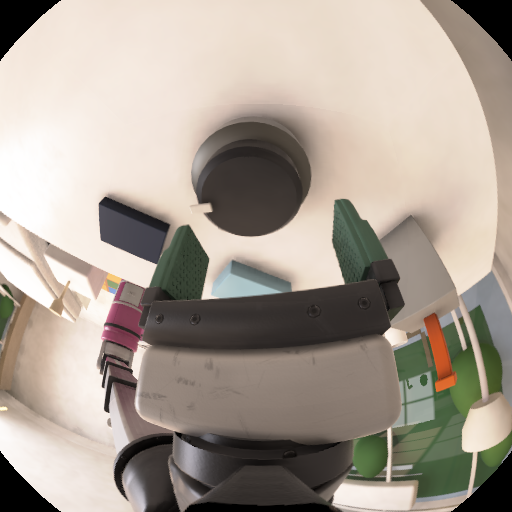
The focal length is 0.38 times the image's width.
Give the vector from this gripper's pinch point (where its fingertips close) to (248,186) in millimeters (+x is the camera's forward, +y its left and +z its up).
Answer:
(15, 11, 38)

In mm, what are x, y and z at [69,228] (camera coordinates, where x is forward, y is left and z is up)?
(267, 387, 57)

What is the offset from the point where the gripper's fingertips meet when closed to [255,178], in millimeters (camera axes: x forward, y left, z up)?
(10, 6, 43)

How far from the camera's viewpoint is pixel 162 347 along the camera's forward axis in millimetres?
64

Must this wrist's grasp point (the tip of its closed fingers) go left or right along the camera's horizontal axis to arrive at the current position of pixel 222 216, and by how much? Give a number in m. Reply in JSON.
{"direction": "left", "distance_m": 0.035}

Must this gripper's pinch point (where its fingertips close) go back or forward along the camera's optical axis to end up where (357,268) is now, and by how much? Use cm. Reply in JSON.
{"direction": "back", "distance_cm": 4.6}

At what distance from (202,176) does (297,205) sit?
0.08 meters

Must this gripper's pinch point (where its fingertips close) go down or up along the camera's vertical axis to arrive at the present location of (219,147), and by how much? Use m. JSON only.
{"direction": "up", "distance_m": 0.076}

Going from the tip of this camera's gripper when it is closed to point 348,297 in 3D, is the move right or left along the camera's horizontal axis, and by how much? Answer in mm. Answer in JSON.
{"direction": "right", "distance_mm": 26}

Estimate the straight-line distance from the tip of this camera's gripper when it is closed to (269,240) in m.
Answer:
0.16

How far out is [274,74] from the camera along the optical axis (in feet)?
0.41

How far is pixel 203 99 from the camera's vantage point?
0.469 feet

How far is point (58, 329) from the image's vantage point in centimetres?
284.4

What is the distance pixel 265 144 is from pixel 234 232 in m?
0.09

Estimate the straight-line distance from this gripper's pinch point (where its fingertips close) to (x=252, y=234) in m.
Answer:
0.06

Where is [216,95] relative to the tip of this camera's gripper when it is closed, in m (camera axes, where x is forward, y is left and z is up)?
(0.010, 0.044, 0.140)

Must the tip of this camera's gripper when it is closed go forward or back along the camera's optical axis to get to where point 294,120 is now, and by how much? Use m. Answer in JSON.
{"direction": "forward", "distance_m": 0.030}

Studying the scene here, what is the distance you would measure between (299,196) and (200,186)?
82 mm

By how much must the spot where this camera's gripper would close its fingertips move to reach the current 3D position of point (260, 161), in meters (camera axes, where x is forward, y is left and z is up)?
(-0.001, 0.002, 0.052)

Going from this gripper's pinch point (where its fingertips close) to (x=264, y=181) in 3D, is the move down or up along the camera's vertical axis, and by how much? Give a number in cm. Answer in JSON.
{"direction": "up", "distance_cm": 4.1}
